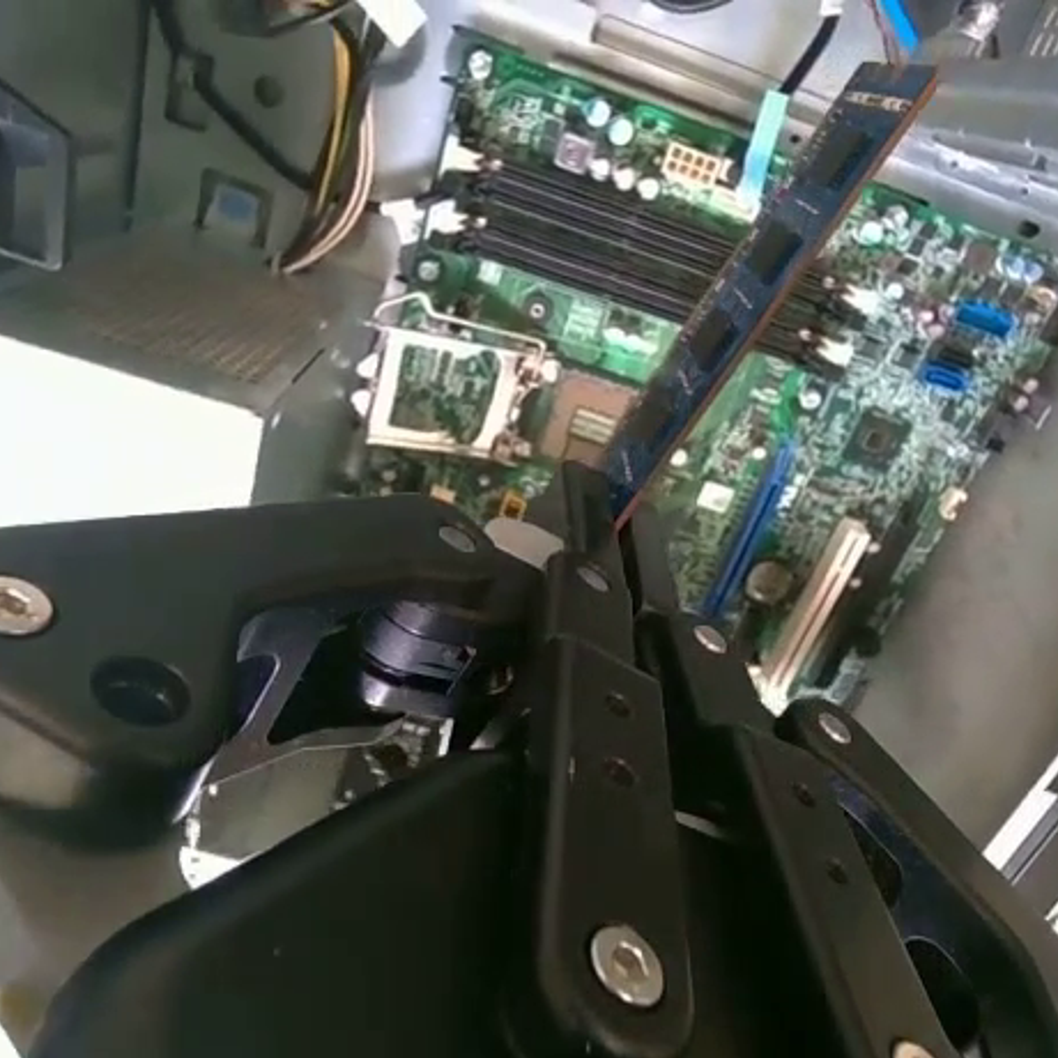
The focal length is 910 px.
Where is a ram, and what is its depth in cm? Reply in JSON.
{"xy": [762, 265], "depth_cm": 14.3}
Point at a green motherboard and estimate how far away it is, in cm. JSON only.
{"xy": [916, 346], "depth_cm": 34.9}
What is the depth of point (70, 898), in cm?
6.4
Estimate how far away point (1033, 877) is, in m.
0.268
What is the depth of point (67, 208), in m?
0.202
